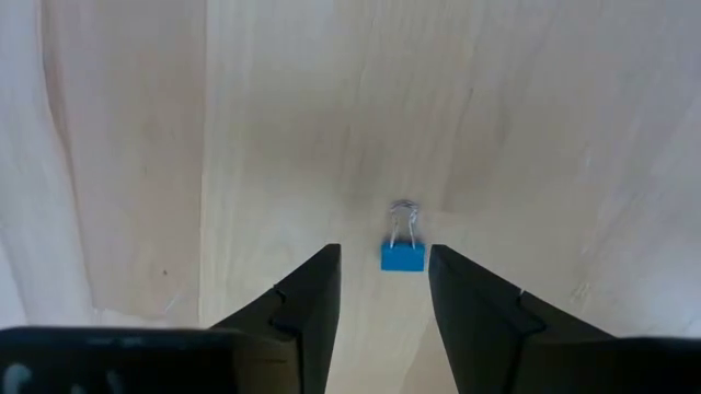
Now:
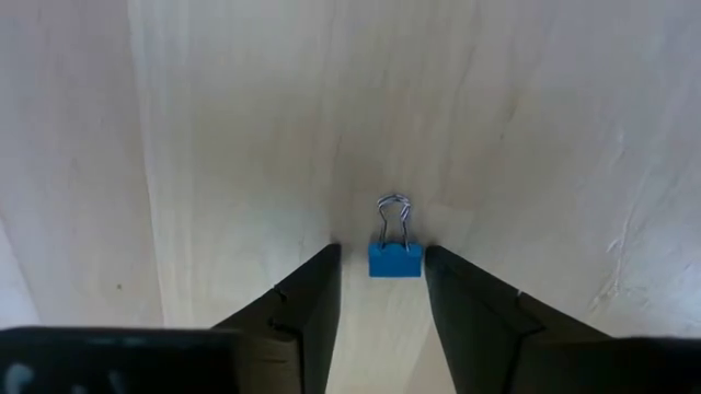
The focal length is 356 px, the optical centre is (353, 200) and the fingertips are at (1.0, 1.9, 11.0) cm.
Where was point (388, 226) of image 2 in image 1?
[398, 227]
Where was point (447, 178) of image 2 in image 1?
[449, 186]
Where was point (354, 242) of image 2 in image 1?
[368, 241]
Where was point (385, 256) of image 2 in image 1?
[395, 252]
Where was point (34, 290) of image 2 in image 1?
[93, 274]
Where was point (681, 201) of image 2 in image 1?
[642, 214]
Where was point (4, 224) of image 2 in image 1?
[77, 213]
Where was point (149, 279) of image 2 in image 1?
[192, 269]
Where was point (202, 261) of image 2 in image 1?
[239, 255]
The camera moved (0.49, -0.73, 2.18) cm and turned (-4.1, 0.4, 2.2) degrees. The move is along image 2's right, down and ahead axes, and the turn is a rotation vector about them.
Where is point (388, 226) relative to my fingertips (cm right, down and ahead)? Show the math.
In image 1: (398, 227)
Lens distortion: small
With the camera's turn undone = (398, 227) rotated by (4.1, -0.4, -2.2) degrees = (396, 200)
Disparity in y = 200 - 226 = -26 px
Pixels from centre = 200 - 200 = 0 px
Depth = (focal length * move down - pixels from centre * move ahead) / disparity = (356 * (-0.73) - 0 * 2.18) / (-26) = (-259.88 - 0) / (-26) = -259.88 / (-26) = 10.0 cm
Right of the camera = (x - centre x) * depth / focal length = (388 - 353) * 10.0 / 356 = 1.0 cm
Down from the camera = (y - centre y) * depth / focal length = (226 - 200) * 10.0 / 356 = 0.7 cm
From the fingertips = (right, down, depth) - fingertips = (1.0, 0.7, 10.0) - (1.0, 1.9, 11.0) = (0.0, -1.2, -1.0) cm
Between the fingers? maybe
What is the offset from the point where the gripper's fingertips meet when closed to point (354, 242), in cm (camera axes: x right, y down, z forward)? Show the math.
In image 1: (368, 241)
Lens distortion: small
With the camera's turn undone = (368, 241) rotated by (4.1, -0.4, -2.2) degrees = (366, 215)
Disparity in y = 215 - 242 = -27 px
Pixels from centre = 215 - 200 = 15 px
Depth = (focal length * move down - pixels from centre * move ahead) / disparity = (356 * (-0.73) - 15 * 2.18) / (-27) = (-259.88 - 32.7) / (-27) = -292.58 / (-27) = 10.8 cm
Right of the camera = (x - centre x) * depth / focal length = (354 - 353) * 10.8 / 356 = 0.0 cm
Down from the camera = (y - centre y) * depth / focal length = (242 - 200) * 10.8 / 356 = 1.3 cm
From the fingertips = (right, down, depth) - fingertips = (0.0, 1.3, 10.8) - (1.0, 1.9, 11.0) = (-1.0, -0.6, -0.2) cm
Between the fingers? yes
